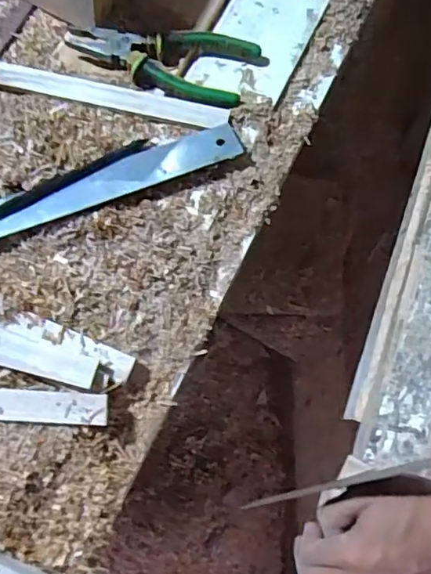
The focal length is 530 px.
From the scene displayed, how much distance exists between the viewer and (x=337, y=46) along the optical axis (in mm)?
534

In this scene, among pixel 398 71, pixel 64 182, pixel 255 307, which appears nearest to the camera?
pixel 64 182

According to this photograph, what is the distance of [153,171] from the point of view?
0.467m

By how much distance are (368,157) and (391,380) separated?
2.045ft

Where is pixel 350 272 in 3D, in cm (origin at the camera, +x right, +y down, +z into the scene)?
(25.8, -2.9, 100.6)

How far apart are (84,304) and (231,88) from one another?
25.7 cm

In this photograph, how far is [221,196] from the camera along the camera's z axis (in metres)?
0.479

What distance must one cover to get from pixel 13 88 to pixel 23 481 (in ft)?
1.129

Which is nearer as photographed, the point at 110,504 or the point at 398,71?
the point at 110,504

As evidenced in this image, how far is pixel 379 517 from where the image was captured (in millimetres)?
377

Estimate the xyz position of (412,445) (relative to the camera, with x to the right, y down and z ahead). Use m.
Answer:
(0.157, 0.126, 0.423)

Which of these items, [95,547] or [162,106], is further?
[162,106]

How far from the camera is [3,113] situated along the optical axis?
48.0cm

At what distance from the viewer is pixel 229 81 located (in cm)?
51.2

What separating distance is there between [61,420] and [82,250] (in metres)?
0.144

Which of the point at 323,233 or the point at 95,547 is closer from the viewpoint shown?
the point at 95,547

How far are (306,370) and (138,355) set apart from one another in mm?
527

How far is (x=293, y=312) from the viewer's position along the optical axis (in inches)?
32.80

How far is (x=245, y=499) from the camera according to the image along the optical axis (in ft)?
2.641

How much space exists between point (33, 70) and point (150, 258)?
21.3 centimetres

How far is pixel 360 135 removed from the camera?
0.946m

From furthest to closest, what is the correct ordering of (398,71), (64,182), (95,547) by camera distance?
(398,71) > (64,182) > (95,547)

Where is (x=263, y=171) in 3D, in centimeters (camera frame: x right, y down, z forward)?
(4.5, -10.8, 48.7)
